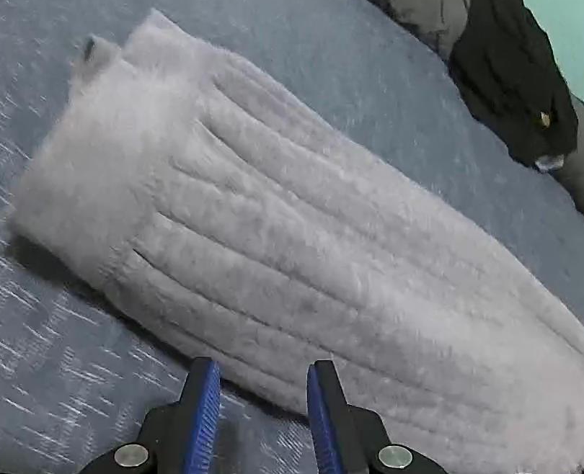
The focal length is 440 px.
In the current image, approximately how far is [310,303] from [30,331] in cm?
10.4

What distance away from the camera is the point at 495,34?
2.458ft

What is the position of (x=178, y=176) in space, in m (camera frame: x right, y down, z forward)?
(-0.038, -0.020, 0.144)

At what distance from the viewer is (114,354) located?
150 millimetres

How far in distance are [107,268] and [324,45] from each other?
0.40 meters

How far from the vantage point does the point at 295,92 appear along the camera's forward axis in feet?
1.14

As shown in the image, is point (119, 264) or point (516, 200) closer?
point (119, 264)

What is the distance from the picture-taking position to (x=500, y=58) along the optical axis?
0.75 meters

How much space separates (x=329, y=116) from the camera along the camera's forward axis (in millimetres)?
358

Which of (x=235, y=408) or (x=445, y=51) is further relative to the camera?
(x=445, y=51)

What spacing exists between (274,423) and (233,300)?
2.71 inches

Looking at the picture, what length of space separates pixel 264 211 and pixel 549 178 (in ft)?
3.06

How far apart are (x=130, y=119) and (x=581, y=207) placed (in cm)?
110.0

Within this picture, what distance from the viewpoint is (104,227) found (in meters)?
0.13

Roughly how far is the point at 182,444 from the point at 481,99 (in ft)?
2.77

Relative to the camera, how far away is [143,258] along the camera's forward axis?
0.14m

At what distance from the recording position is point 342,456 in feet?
0.26

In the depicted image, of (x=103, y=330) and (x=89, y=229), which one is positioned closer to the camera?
(x=89, y=229)

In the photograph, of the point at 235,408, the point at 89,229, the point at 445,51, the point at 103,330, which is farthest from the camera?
the point at 445,51

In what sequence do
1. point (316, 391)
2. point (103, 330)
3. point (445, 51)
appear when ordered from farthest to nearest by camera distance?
point (445, 51)
point (103, 330)
point (316, 391)

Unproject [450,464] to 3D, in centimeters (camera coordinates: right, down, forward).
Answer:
(8.8, 12.3, 20.6)

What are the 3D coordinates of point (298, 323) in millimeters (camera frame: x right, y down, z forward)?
(3, 33, 167)

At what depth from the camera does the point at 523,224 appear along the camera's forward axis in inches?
22.20
